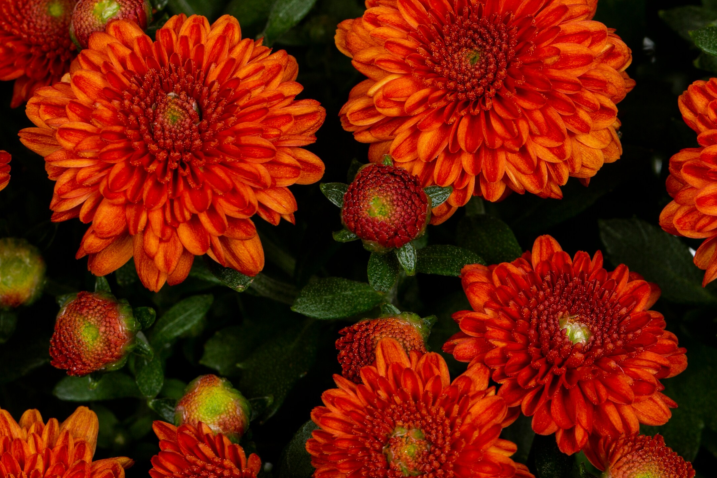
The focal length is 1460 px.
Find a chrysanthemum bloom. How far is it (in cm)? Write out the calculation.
Position in the image: (175, 147)
Edge pixels: (48, 171), (324, 115)
Size in pixels = sqrt((324 - 48)^2 + (171 - 115)^2) = 282 px
Real size: about 4.7 cm
Distance = focal length * real size / size in pixels = 1460 * 4.7 / 282 = 24.3 cm
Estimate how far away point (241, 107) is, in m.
0.246
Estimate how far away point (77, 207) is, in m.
0.251
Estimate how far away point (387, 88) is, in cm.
24.6
